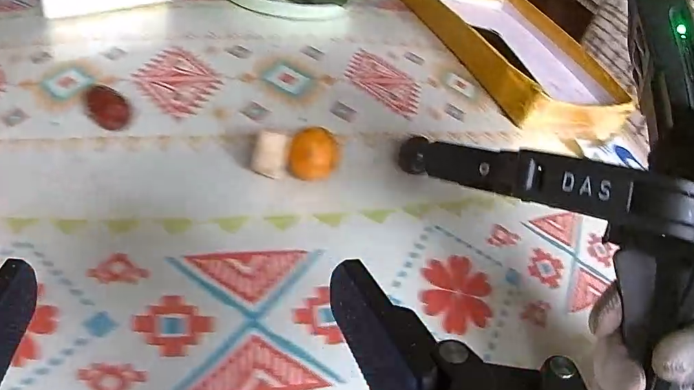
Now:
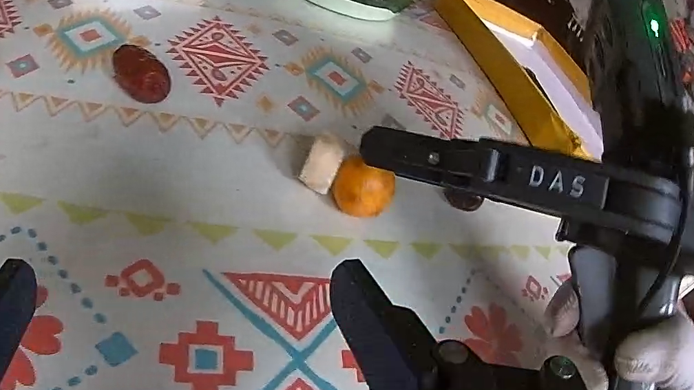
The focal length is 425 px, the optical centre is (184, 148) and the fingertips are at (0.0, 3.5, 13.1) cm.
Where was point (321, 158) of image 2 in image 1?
[269, 147]
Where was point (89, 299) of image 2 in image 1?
[77, 289]
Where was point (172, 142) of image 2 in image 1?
[139, 159]
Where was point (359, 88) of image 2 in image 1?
[310, 83]
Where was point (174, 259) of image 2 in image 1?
[143, 250]
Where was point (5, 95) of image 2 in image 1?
[2, 143]
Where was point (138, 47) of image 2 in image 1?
[105, 86]
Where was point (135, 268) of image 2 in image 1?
[112, 261]
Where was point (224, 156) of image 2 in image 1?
[184, 163]
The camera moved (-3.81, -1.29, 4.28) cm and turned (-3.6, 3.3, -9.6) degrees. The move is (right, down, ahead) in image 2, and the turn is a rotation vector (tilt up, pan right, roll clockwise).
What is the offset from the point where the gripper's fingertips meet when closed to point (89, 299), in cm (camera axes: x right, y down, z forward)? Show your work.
In image 1: (77, 289)
Lens distortion: small
Without the rotation = (77, 289) rotated by (3.6, -3.3, 9.6) degrees = (33, 241)
Parallax in y = 241 - 299 = -58 px
Pixels from centre = 241 - 148 = 93 px
Depth = (focal length * move down - pixels from centre * move ahead) / parallax = (425 * (-1.29) - 93 * 4.28) / (-58) = (-548.25 - 398.04) / (-58) = -946.29 / (-58) = 16.3 cm
Right of the camera ~ -3.9 cm
Down from the camera ~ 6.2 cm
From the fingertips = (right, down, depth) - fingertips = (-3.9, 6.2, 16.3) - (0.0, 3.5, 13.1) = (-3.9, 2.7, 3.2) cm
Is that point where the fingertips would close? no
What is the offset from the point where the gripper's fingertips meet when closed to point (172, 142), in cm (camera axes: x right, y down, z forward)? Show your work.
In image 1: (139, 159)
Lens distortion: small
Without the rotation = (139, 159) rotated by (3.6, -3.3, 9.6) degrees = (115, 123)
Parallax in x = 115 - 172 = -57 px
Pixels from centre = 115 - 184 = -69 px
Depth = (focal length * move right - pixels from centre * move ahead) / parallax = (425 * (-3.81) - (-69) * 4.28) / (-57) = (-1619.25 - (-295.32)) / (-57) = -1323.93 / (-57) = 23.2 cm
Right of the camera = (x - centre x) * depth / focal length = (172 - 184) * 23.2 / 425 = -0.7 cm
Down from the camera = (y - centre y) * depth / focal length = (142 - 148) * 23.2 / 425 = -0.3 cm
From the fingertips = (right, down, depth) - fingertips = (-0.7, -0.3, 23.2) - (0.0, 3.5, 13.1) = (-0.7, -3.8, 10.1) cm
Is that point where the fingertips would close? no
